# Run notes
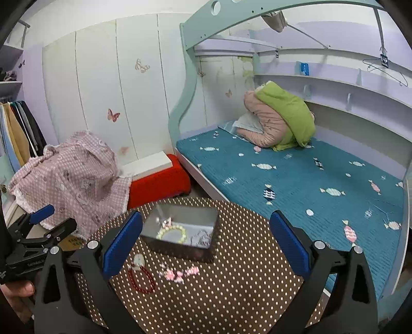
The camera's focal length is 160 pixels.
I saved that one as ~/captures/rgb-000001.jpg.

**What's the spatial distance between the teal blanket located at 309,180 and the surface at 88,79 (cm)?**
186.7cm

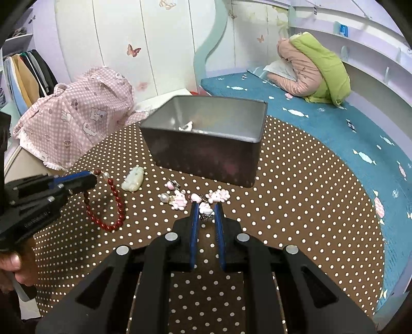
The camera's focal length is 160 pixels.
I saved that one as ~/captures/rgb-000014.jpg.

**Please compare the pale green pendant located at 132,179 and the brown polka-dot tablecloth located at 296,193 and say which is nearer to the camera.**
the brown polka-dot tablecloth

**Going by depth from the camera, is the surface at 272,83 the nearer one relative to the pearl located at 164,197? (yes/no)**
no

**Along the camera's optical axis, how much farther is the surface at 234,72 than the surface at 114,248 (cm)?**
123.3cm

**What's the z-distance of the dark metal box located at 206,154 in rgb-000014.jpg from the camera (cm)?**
16.9cm

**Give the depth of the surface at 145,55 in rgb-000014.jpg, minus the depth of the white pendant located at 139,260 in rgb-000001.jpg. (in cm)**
75.0cm

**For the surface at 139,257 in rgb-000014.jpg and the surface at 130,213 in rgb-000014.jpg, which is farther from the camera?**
the surface at 130,213 in rgb-000014.jpg

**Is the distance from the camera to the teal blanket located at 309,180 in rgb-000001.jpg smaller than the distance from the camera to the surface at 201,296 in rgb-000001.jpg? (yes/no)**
no

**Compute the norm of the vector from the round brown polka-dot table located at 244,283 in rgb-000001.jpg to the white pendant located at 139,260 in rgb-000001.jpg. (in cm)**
21.7cm

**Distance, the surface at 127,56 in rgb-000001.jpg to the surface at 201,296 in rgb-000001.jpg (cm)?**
160.7cm

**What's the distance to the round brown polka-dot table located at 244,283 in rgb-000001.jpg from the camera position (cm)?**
22.3cm

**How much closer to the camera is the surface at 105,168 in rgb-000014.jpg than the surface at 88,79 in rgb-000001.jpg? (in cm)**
69.7cm

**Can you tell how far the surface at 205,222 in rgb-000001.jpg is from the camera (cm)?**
34.2cm

